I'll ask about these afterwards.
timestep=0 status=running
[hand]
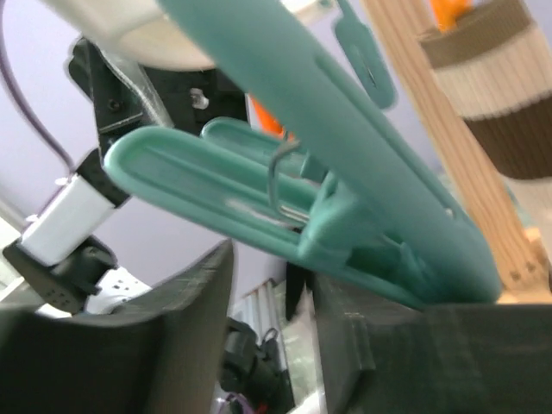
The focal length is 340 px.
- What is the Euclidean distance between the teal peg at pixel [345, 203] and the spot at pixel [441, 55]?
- 19.2 centimeters.
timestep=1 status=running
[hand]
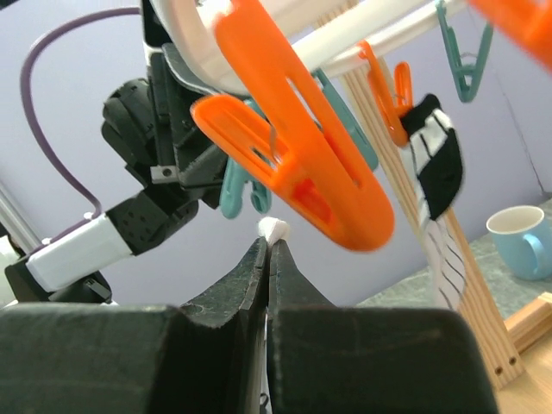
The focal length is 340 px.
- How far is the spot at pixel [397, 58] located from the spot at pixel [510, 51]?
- 21.0 centimeters.
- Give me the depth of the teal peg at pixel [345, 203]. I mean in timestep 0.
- 9.4 centimeters.
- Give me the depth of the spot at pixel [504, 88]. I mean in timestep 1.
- 71.5 centimeters.
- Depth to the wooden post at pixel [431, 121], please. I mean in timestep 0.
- 35.0 centimeters.
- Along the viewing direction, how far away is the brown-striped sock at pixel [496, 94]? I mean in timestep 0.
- 22.5 centimeters.
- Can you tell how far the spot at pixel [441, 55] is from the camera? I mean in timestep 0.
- 22.9 centimeters.
